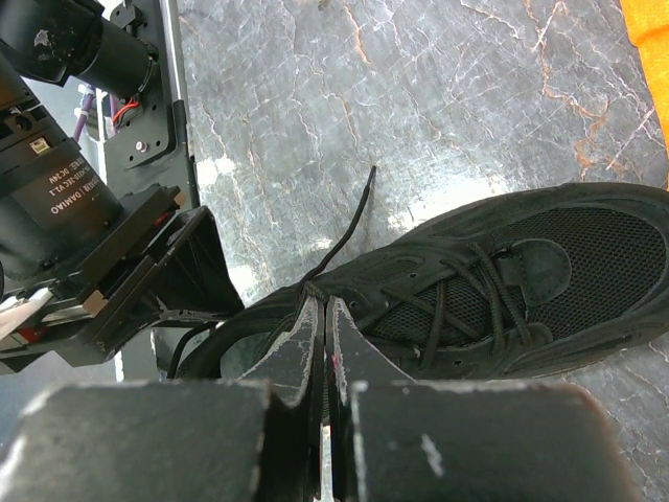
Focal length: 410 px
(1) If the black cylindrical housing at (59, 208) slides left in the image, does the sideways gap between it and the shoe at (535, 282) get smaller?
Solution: no
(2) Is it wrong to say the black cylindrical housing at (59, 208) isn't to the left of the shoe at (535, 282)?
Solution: yes
